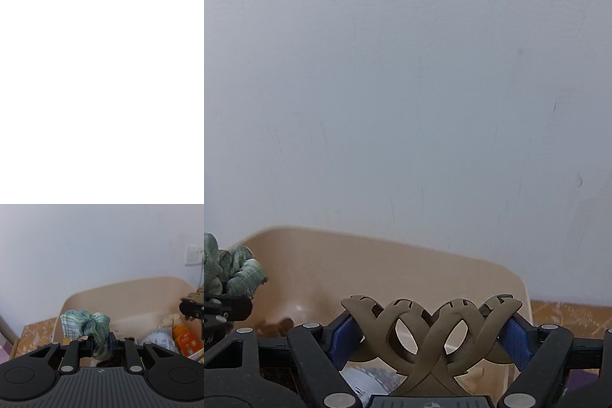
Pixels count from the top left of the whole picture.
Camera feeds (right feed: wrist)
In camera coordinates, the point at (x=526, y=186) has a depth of 13.8 inches.
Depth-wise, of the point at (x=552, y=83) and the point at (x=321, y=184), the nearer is the point at (x=552, y=83).
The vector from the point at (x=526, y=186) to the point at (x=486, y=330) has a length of 11.0 inches.
